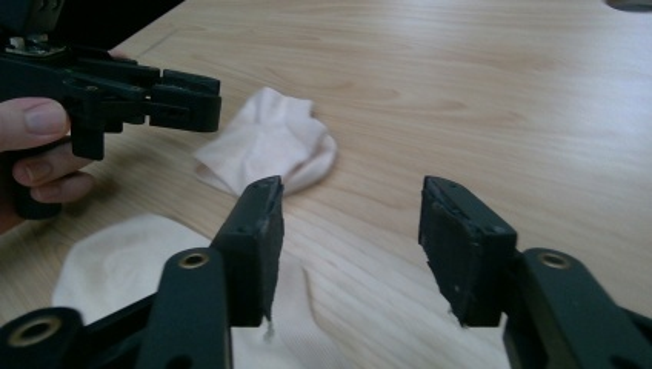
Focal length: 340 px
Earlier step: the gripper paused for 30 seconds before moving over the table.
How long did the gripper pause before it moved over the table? It paused for 30 seconds.
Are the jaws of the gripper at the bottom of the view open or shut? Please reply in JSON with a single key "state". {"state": "open"}
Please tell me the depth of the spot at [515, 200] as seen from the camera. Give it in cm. roughly 17.6 cm
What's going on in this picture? Black gripper jaws reach over a light wood-grain surface with pale fabric pieces on it, while a hand at the left holds another black device.
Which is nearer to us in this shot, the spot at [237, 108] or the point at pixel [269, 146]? the point at pixel [269, 146]
